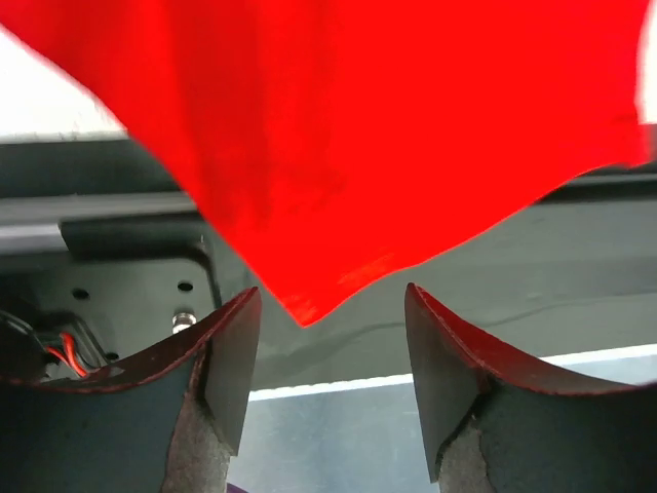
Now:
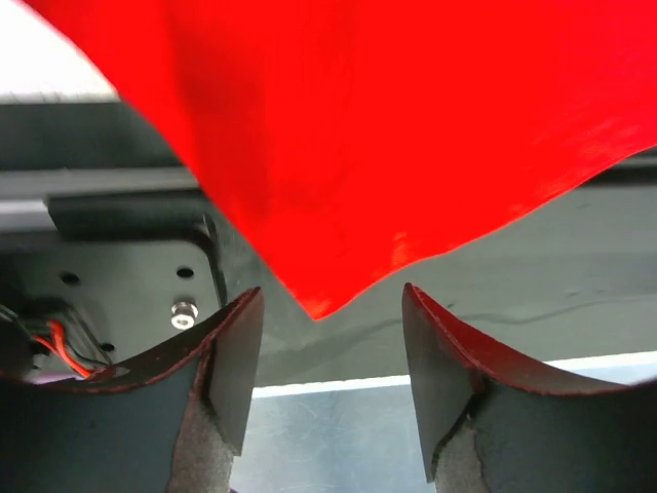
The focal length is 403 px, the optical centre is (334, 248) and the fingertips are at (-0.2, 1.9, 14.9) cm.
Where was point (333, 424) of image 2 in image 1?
[321, 425]
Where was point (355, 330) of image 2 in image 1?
[340, 335]
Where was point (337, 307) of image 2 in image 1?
[323, 313]
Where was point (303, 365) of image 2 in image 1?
[292, 369]
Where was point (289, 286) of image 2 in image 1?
[278, 295]
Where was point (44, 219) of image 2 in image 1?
[57, 241]
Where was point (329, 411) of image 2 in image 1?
[317, 412]
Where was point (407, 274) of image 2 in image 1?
[391, 281]
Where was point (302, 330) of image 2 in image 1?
[290, 336]
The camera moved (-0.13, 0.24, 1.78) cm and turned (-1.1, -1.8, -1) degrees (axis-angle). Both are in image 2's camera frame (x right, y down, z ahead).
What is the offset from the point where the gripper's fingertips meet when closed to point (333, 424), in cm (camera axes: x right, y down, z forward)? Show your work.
Same point in image 1: (321, 425)
Lens distortion: small
With the camera's turn undone = (321, 425) rotated by (1.1, 1.8, 1) degrees = (331, 416)
Disparity in y = 416 - 424 = -8 px, too small to triangulate
Depth ≈ 24.6 cm
Right of the camera ≈ -0.1 cm
Down from the camera ≈ 10.9 cm
Offset = (right, down, depth) - fingertips = (-0.1, 10.9, 24.6) - (-0.2, 1.9, 14.9) = (0.1, 9.0, 9.7) cm
If I closed now, would that point be between the fingertips? no
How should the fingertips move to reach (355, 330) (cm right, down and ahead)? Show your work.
Same point in image 1: (340, 335)
Lens distortion: small
With the camera's turn undone = (340, 335) rotated by (1.1, 1.8, 1) degrees = (351, 327)
Disparity in x = 351 - 355 = -4 px, too small to triangulate
Depth ≈ 19.0 cm
Right of the camera = (x - centre x) * depth / focal length = (355 - 334) * 19.0 / 403 = 1.0 cm
Down from the camera = (y - centre y) * depth / focal length = (330 - 248) * 19.0 / 403 = 3.9 cm
Offset = (right, down, depth) - fingertips = (1.0, 3.9, 19.0) - (-0.2, 1.9, 14.9) = (1.2, 2.0, 4.1) cm
If I closed now, would that point be between the fingertips? no
